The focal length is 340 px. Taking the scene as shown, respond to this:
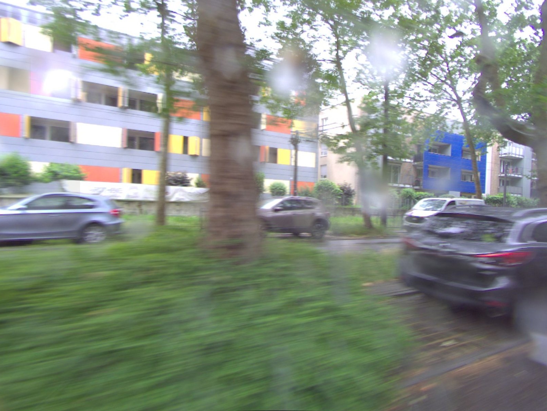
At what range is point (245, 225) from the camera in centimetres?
388

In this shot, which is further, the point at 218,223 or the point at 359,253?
the point at 359,253

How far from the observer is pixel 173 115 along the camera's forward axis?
19.6 ft

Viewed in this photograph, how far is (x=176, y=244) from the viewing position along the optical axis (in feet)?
13.7

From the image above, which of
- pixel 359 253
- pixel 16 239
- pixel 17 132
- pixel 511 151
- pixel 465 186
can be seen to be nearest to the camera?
pixel 359 253

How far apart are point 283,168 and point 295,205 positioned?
18647mm

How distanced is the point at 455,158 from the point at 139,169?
36802 millimetres

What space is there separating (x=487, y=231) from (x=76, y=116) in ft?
84.0

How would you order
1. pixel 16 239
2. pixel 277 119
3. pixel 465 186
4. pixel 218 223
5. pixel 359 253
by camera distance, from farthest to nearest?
pixel 465 186, pixel 16 239, pixel 359 253, pixel 277 119, pixel 218 223

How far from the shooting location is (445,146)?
41.5 m

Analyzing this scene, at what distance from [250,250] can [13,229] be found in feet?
27.1

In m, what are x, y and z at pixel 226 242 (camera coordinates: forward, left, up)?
(3.84, 0.53, -0.40)

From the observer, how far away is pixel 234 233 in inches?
152

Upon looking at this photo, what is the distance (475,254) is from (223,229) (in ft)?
9.78

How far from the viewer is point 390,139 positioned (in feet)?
48.1

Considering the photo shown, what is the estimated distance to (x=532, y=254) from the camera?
12.0 ft

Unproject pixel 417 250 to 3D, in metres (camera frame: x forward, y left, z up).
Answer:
(4.40, -1.90, -0.57)

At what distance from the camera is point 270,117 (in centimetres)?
578

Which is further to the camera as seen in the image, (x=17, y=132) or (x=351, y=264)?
(x=17, y=132)

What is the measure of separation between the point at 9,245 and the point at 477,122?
42.1 ft

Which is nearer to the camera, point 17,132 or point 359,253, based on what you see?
point 359,253

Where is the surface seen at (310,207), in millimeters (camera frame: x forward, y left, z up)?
(13197, -1447, -67)

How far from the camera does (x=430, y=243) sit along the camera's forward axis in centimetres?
437
